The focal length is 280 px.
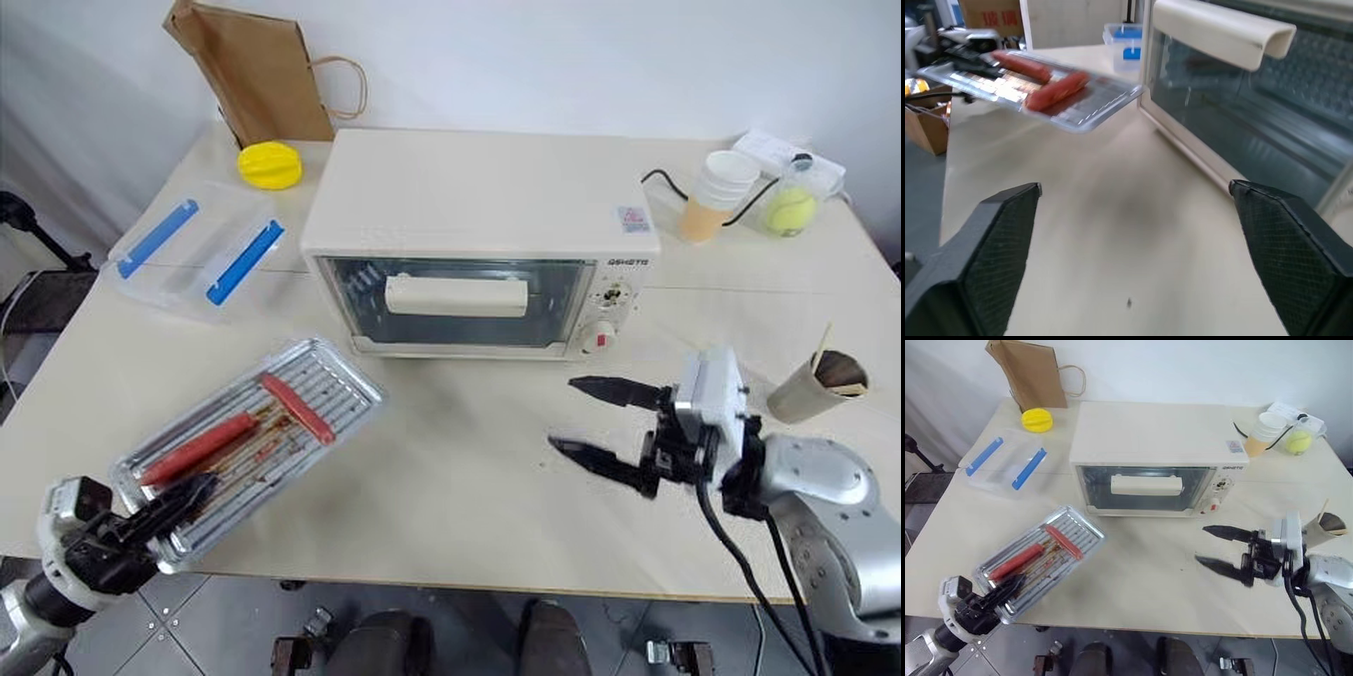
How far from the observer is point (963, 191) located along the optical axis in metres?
0.287

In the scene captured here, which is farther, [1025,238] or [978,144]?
[978,144]

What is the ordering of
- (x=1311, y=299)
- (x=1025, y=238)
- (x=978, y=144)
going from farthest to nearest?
(x=978, y=144) → (x=1025, y=238) → (x=1311, y=299)

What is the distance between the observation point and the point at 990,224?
0.066m

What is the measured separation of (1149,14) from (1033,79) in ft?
0.505

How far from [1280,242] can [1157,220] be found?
197 millimetres

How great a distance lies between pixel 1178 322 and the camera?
0.184m

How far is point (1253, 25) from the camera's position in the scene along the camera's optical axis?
0.592ft

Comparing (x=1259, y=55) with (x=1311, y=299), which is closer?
(x=1311, y=299)

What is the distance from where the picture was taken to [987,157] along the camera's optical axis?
333 mm

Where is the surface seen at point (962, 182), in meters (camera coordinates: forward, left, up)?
(0.297, 0.177, -0.015)

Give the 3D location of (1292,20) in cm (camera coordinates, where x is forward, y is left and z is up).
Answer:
(20.0, -12.3, 10.9)

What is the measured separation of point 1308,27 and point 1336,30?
2.0 centimetres

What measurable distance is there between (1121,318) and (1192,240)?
0.306ft

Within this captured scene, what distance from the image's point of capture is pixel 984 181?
301 millimetres

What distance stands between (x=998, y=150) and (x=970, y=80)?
0.086 metres

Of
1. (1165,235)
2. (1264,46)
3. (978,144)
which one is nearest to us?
(1264,46)

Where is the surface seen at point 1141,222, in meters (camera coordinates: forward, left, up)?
(0.264, -0.015, -0.052)

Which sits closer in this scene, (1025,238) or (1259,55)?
(1025,238)

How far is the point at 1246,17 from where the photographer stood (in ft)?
0.636

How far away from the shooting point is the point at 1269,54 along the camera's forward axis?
177mm

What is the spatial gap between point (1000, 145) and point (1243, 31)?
0.985 feet

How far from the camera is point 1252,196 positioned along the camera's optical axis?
8.8 centimetres
